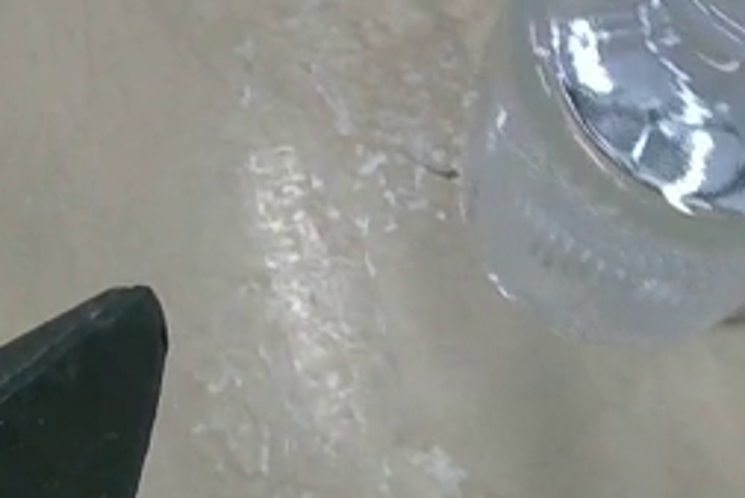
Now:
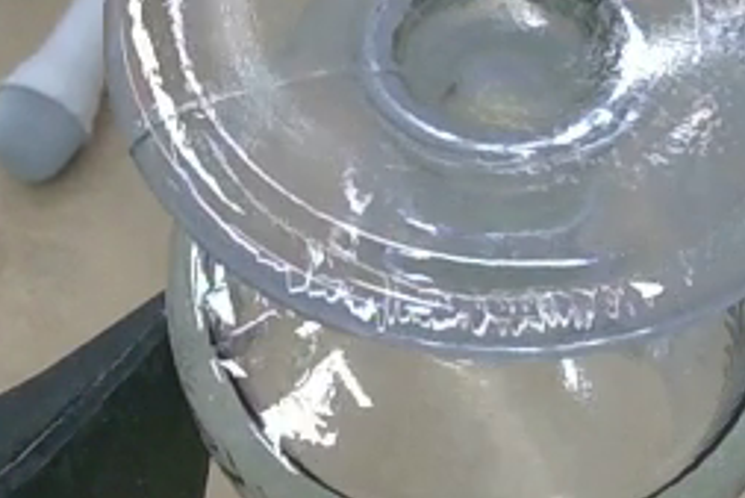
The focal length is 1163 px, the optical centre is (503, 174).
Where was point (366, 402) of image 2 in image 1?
moved
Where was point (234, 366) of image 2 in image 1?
moved
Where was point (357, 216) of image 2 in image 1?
moved
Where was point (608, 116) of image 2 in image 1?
moved
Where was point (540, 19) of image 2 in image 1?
moved
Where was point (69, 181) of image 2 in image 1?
out of view
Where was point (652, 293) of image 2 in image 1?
moved
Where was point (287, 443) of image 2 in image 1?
moved
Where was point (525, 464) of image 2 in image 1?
moved
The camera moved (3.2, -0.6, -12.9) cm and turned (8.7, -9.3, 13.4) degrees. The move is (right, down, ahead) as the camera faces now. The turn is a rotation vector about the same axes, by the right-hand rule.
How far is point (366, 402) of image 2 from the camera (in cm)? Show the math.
Same point in image 1: it moved, so can't triangulate
Estimated depth ≈ 10.9 cm
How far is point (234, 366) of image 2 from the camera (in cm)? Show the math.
Same point in image 1: it moved, so can't triangulate
Estimated depth ≈ 11.4 cm
